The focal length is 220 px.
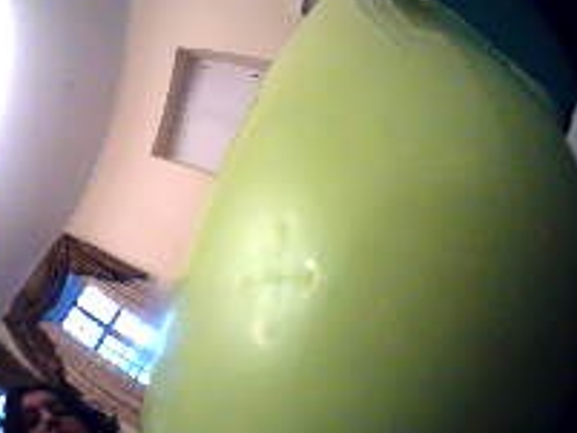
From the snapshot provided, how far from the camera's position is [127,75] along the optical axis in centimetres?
207.8

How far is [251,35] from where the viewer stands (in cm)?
183.3

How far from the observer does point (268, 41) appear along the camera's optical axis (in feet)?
6.093

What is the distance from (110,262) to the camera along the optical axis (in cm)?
196.0

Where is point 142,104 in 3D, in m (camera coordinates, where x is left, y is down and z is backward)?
(1.683, -1.440, -2.169)

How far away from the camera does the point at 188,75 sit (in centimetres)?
213.7

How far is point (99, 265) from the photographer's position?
186.0 cm

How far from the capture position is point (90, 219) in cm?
215.7

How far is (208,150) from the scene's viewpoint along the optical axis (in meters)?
2.270

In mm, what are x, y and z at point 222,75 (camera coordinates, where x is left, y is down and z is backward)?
(627, -1551, -2126)

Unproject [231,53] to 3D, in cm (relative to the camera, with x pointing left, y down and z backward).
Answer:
(47.8, -168.6, -192.9)

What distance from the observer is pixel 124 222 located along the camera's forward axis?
218.1 cm
